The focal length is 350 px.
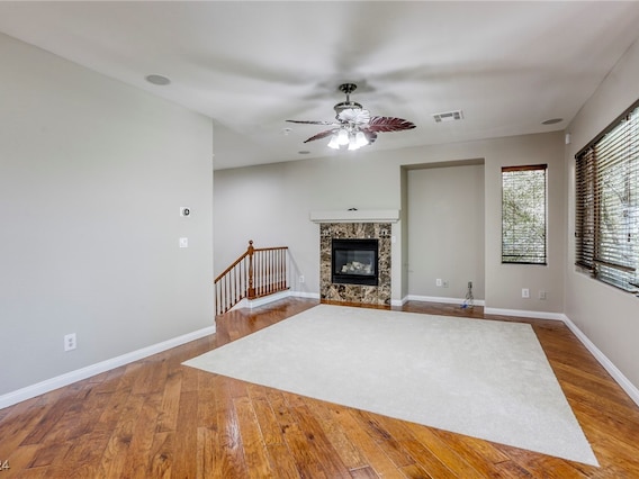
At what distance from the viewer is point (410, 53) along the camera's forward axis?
2752mm

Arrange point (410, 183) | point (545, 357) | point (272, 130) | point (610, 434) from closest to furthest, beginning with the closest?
point (610, 434) → point (545, 357) → point (272, 130) → point (410, 183)

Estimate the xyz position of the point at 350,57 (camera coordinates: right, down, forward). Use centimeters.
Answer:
(24, -143, 279)

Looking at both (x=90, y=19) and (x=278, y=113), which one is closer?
(x=90, y=19)

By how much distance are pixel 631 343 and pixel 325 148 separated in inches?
176

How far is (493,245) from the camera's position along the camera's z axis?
17.3 ft

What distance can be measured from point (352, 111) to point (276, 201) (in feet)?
13.5

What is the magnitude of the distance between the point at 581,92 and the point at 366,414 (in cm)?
369

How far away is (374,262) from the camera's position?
6.16 m

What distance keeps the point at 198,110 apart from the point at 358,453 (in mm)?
3674

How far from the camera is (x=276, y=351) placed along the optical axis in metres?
3.60

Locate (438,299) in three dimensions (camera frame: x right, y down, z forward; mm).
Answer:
(2034, 1036, 6160)

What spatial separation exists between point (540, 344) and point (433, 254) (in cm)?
251

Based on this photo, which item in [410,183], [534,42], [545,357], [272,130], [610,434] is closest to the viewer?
[610,434]

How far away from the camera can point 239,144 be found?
5454 mm

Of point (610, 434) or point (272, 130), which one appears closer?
point (610, 434)

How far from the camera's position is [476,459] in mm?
1923

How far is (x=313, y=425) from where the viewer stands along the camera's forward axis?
7.37 ft

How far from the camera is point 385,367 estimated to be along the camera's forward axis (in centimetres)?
320

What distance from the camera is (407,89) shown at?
3450mm

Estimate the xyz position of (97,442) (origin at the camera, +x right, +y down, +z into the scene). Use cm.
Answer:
(-131, 120, 203)

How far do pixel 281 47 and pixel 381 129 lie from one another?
1129 mm

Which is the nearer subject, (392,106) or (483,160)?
(392,106)
